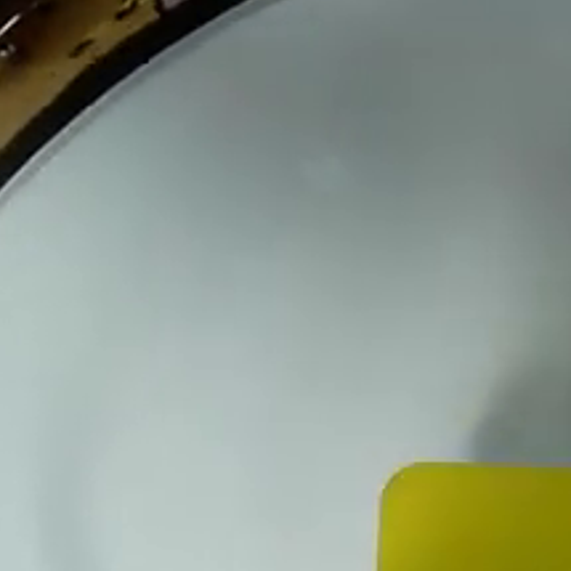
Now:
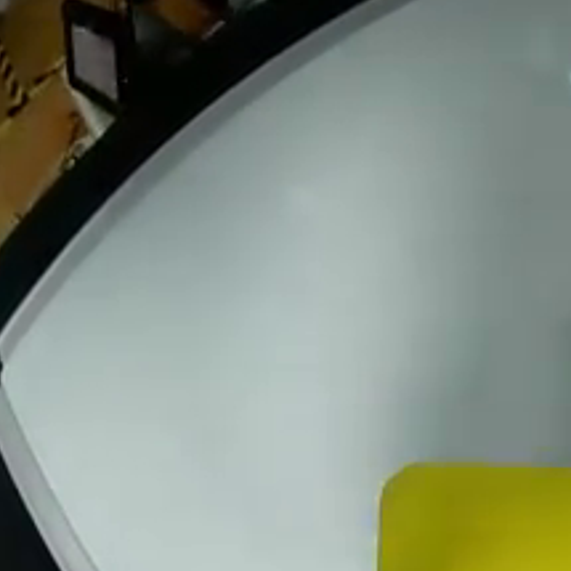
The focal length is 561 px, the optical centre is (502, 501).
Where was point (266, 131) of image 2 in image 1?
[117, 132]
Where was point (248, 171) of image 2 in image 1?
[94, 167]
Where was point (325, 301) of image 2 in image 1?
[95, 292]
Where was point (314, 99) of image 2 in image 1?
[156, 105]
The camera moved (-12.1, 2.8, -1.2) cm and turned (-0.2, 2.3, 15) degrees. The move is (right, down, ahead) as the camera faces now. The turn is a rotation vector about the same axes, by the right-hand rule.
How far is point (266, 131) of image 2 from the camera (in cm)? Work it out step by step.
Same point in image 1: (117, 132)
Lens distortion: too large to triangulate
Depth by eye ~ 16.4 cm
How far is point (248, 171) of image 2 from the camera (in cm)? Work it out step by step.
Same point in image 1: (94, 167)
Lens distortion: too large to triangulate
Depth by eye ~ 16.5 cm
